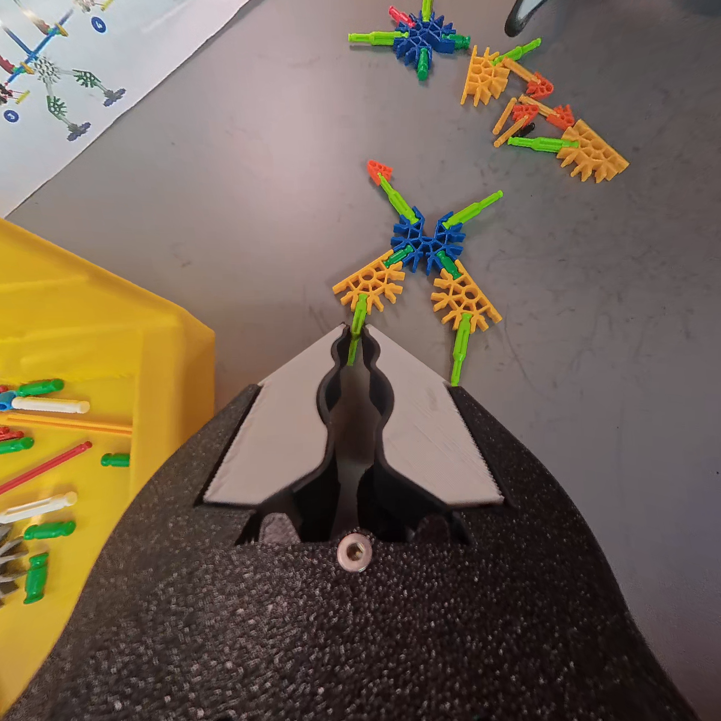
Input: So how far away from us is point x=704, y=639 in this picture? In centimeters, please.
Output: 12.4
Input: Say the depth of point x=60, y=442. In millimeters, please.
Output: 144
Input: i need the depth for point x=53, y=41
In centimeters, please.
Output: 18.0
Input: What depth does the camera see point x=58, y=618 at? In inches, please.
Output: 5.1
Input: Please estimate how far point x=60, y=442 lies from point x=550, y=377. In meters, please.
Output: 0.238
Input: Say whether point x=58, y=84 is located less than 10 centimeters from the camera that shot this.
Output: No
